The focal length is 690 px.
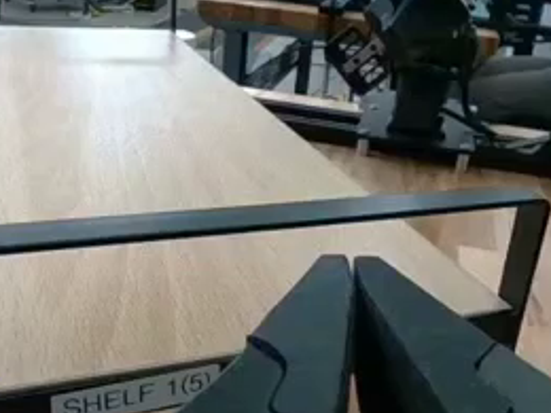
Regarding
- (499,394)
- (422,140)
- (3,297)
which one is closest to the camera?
(499,394)

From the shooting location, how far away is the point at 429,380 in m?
0.07

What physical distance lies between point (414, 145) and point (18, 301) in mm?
592

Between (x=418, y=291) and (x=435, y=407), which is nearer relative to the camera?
(x=435, y=407)

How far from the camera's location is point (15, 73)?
0.39 m

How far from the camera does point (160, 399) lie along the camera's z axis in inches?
6.46

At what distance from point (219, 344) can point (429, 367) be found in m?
0.12

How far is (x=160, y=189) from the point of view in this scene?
263 millimetres

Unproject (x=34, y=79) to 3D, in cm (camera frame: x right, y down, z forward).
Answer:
(-13.1, -7.0, 37.7)

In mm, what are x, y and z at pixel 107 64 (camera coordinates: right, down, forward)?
(-103, -88, 422)

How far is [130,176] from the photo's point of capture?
0.27 m

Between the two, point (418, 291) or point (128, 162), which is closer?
point (418, 291)

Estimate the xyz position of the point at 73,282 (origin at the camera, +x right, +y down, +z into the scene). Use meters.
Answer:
(-0.058, 0.022, 0.199)

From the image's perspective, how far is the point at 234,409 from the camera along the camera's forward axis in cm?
6.1

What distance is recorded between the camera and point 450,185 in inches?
26.97

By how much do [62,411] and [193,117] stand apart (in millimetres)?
208

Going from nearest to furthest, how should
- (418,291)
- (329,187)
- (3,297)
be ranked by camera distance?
(418,291)
(3,297)
(329,187)

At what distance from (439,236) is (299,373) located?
1.724 feet

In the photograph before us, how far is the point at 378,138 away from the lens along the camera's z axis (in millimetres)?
737

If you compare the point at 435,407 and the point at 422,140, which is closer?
the point at 435,407

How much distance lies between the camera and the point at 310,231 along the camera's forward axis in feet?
0.79

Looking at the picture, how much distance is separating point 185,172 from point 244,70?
1.70m

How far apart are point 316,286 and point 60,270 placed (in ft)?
0.43
